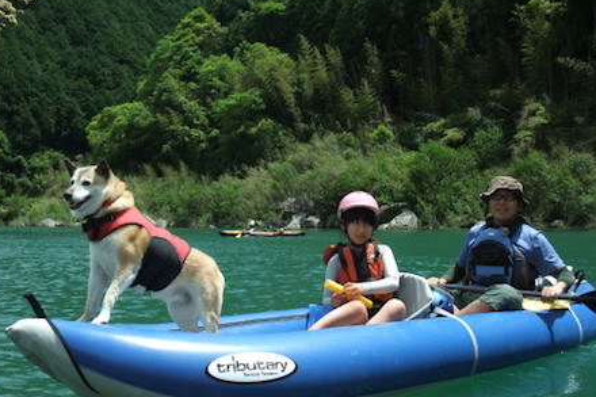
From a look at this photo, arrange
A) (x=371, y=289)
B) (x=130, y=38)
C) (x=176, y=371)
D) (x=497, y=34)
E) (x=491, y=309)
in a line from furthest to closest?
(x=130, y=38) > (x=497, y=34) > (x=491, y=309) > (x=371, y=289) > (x=176, y=371)

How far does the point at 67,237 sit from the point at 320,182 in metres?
11.8

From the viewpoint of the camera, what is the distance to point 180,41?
53.0 metres

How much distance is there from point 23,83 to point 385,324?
63020 mm

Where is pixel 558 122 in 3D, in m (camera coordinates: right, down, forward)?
(10.79, -3.16, 29.77)

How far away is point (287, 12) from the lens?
154 feet

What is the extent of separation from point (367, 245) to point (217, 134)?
3772cm

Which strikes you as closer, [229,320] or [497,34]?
[229,320]

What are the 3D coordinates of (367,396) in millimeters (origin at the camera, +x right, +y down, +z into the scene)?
(437, 1247, 4496)

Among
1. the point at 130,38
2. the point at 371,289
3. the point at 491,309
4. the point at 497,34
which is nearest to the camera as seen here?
the point at 371,289

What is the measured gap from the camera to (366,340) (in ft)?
14.7

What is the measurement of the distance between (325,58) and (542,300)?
1439 inches

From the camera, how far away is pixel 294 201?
33.5 meters

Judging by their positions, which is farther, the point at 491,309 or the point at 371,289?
the point at 491,309

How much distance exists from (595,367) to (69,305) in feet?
20.9

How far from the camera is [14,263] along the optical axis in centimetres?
1578

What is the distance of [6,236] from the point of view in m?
29.9

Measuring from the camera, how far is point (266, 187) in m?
35.0

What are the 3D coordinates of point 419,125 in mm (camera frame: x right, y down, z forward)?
(6191, -3758, 36285)

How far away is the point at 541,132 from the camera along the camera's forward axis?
29.7 meters

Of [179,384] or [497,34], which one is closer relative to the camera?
[179,384]

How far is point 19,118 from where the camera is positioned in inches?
2279

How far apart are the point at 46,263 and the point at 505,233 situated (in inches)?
483
